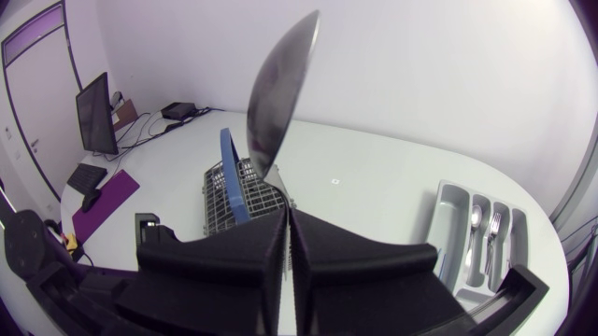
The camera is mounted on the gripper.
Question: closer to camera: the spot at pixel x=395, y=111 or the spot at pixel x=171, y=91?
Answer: The spot at pixel x=395, y=111

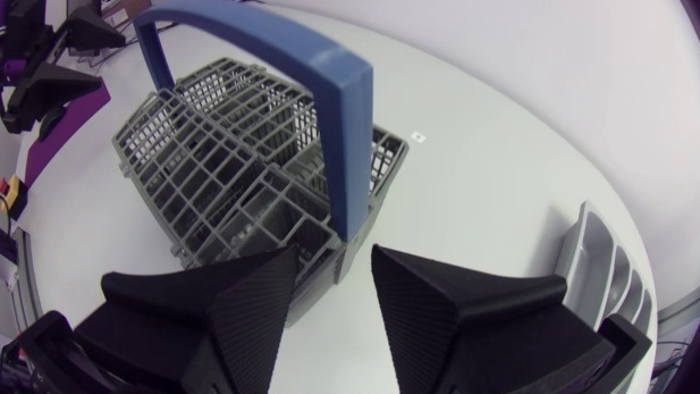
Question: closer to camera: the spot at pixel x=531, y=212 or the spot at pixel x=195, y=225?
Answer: The spot at pixel x=195, y=225

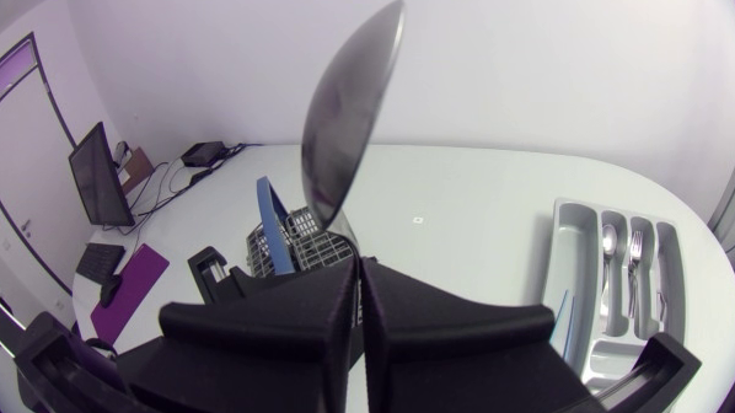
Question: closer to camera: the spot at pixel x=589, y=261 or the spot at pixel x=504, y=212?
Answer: The spot at pixel x=589, y=261

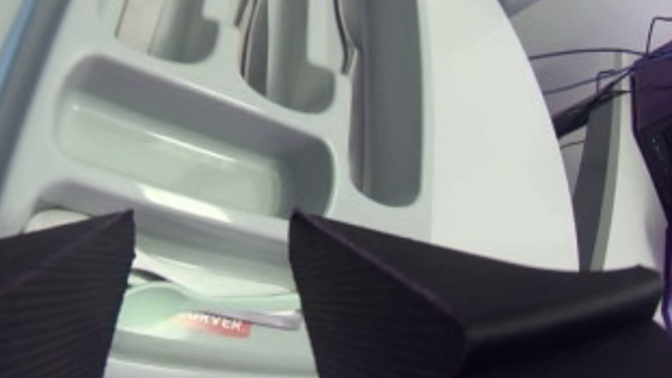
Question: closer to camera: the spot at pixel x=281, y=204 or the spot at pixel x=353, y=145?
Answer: The spot at pixel x=281, y=204

